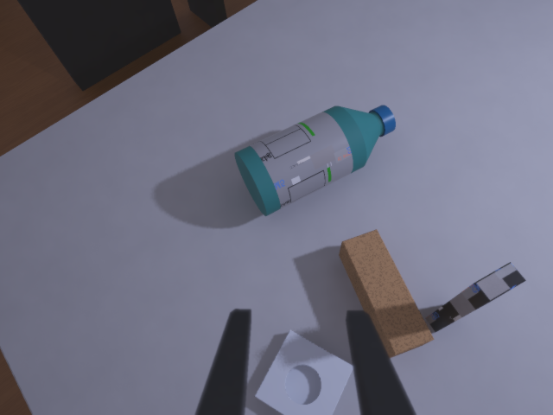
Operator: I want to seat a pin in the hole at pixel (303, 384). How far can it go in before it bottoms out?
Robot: Around 0.8 cm.
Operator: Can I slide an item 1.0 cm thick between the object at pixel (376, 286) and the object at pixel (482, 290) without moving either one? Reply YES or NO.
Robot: YES.
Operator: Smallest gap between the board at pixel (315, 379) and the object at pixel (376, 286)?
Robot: Around 2.9 cm.
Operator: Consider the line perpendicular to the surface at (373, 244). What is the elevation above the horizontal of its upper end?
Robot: Around 90°.
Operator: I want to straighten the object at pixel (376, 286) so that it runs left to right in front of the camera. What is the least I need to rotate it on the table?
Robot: Around 71°.
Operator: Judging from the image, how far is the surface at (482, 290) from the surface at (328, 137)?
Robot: Around 18.4 cm.
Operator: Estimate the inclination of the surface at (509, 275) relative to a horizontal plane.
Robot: Around 0°.
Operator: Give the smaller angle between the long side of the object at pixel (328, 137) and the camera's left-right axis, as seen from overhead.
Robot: Around 28°.
